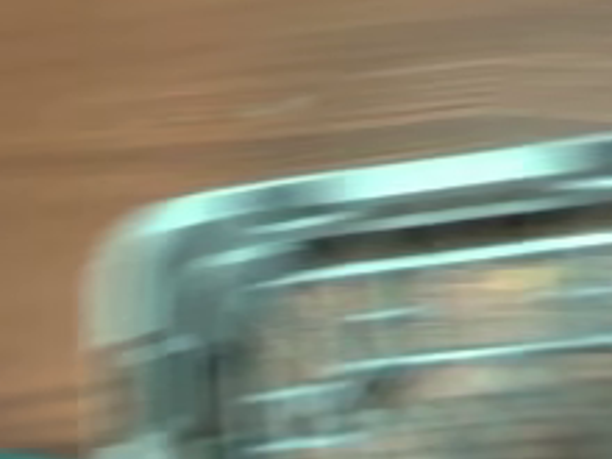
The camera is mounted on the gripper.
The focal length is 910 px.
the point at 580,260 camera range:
32.9 cm
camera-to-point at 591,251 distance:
32.8 cm
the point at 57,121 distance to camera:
40.8 cm
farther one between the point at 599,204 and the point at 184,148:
the point at 184,148
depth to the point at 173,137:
39.1 cm
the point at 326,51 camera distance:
37.9 cm
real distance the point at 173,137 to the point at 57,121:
5.8 cm
